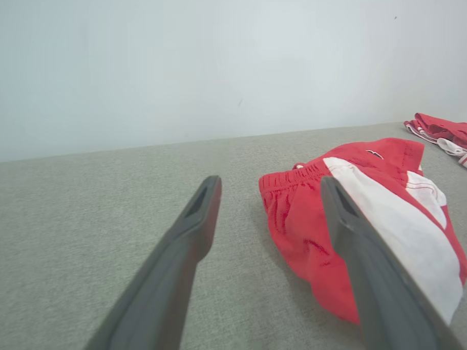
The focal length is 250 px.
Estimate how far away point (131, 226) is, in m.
0.220
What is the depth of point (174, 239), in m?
0.076
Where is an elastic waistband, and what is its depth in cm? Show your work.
Pixel: (278, 180)
Edge pixels: (259, 186), (326, 166)
Size in pixels = √((326 - 259)² + (186 - 166)²) = 70 px
Actual size ≈ 5.9 cm
Distance from the camera = focal length × actual size / size in pixels = 250 × 5.9 / 70 = 21.1 cm
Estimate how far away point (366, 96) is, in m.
0.674
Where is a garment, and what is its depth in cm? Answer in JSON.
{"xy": [399, 199], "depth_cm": 16.8}
